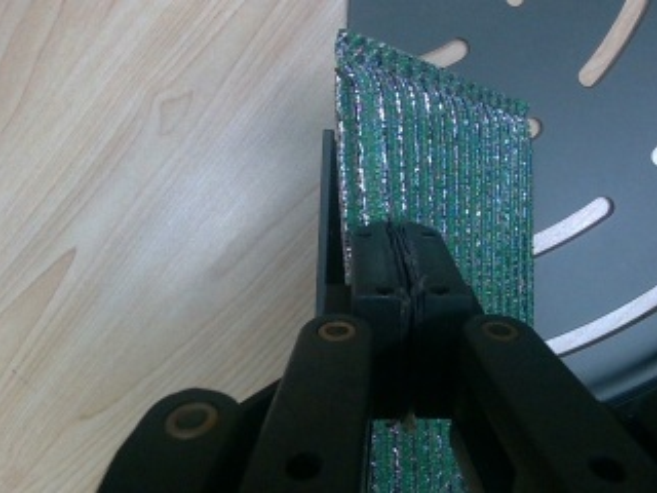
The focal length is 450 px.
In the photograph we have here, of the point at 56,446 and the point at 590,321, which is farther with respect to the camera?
the point at 56,446

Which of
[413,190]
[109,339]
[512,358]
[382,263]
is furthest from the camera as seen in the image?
[109,339]

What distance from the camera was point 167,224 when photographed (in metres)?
0.191

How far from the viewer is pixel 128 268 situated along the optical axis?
19.5cm

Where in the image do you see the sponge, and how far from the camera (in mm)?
(448, 175), 136 mm

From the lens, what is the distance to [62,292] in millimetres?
201

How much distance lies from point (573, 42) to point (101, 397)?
242 millimetres

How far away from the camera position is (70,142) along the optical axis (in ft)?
0.639

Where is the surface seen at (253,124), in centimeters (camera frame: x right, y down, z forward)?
(-3.0, -4.9, 18.2)

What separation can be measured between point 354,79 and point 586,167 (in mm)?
103

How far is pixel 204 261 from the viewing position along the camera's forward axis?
0.190 m

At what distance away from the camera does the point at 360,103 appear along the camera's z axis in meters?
0.116

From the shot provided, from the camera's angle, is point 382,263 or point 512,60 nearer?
point 382,263

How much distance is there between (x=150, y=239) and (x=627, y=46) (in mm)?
201

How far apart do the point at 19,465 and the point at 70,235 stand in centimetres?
11.0

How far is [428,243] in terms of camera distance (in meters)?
0.103

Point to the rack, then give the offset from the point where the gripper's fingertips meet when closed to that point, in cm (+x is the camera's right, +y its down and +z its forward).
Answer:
(635, 124), offset (9.9, -5.3, 4.6)

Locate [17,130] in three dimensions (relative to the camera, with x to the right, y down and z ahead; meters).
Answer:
(-0.134, -0.050, 0.198)

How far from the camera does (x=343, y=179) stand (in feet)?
0.389
